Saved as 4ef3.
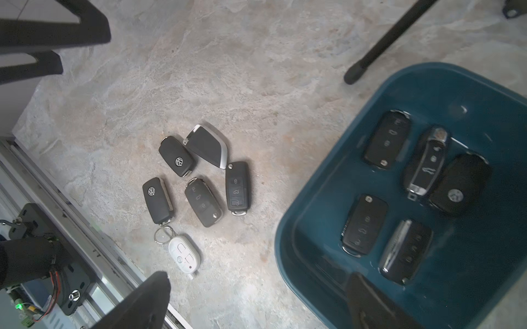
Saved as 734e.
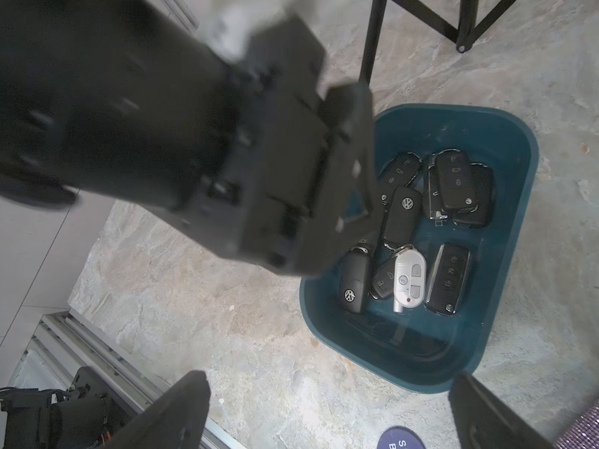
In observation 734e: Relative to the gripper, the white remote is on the right.
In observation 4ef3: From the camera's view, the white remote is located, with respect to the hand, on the left.
